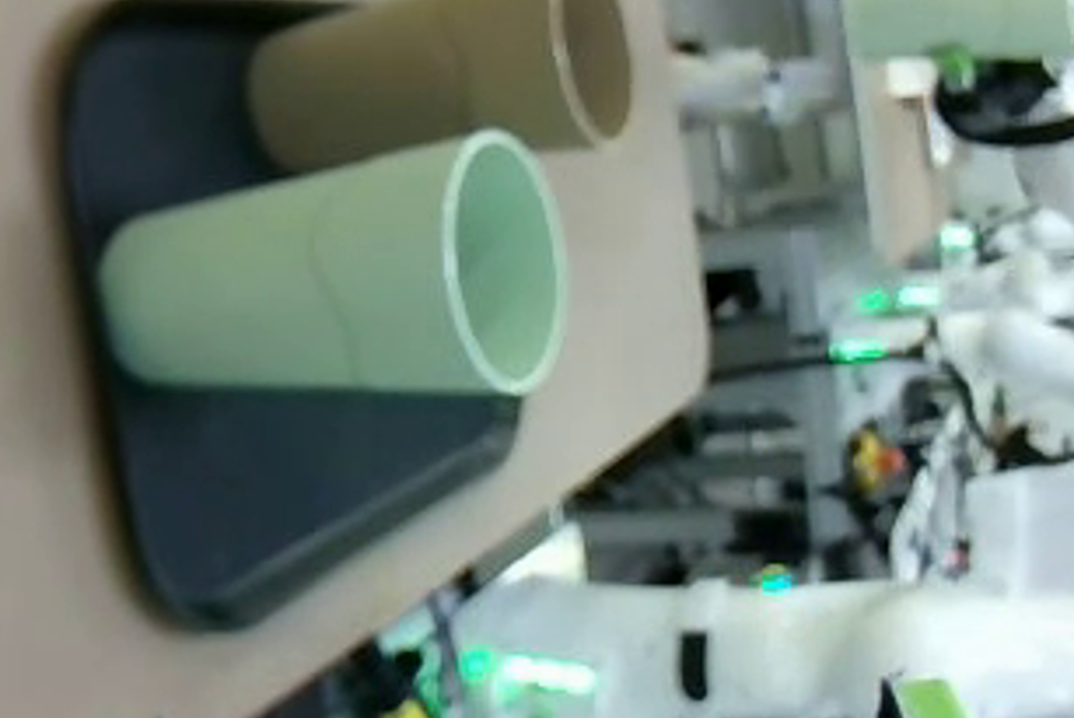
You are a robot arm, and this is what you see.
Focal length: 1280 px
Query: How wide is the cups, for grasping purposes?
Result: approx. 7.5 cm
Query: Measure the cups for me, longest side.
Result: approx. 17.4 cm
